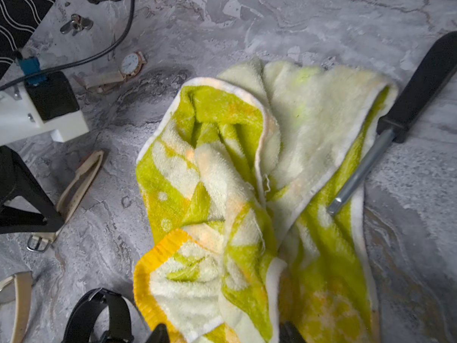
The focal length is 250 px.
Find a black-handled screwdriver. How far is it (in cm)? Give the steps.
Pixel: (423, 90)
Opposite edges: (385, 114), (408, 131)
Size in pixels = sqrt((408 - 385)^2 + (131 - 114)^2) = 29 px
Real size: about 1.8 cm
Distance from the camera = focal length * real size / size in pixels = 250 * 1.8 / 29 = 15.5 cm
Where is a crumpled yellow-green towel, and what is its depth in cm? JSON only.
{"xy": [246, 192], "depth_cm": 16.6}
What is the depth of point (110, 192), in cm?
26.9
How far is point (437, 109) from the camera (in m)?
0.173
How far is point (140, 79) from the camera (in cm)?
31.4
